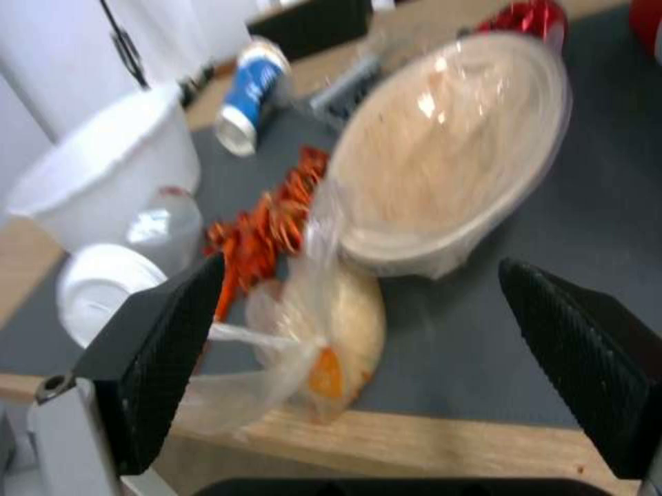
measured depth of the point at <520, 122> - 9.7 in
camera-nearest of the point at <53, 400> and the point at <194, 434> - the point at <53, 400>
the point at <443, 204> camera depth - 11.1 in
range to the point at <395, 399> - 8.1 in
